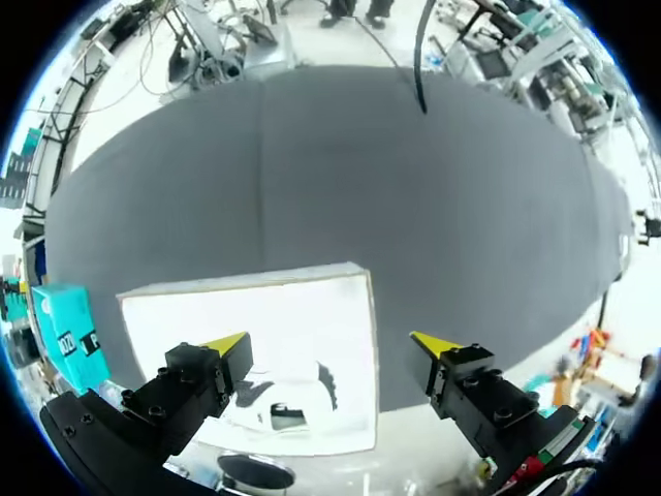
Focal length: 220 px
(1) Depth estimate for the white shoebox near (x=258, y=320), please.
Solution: About 31.6 cm.
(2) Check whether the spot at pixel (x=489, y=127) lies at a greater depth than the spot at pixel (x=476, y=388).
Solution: Yes.
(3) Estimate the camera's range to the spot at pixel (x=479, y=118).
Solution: About 32.3 cm.
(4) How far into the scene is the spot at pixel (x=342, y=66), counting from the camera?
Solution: About 31.0 cm.
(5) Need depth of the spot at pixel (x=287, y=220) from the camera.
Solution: About 31.7 cm.
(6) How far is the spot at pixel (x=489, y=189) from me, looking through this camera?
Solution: About 32.7 cm.
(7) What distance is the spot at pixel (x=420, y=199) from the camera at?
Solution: About 32.2 cm.
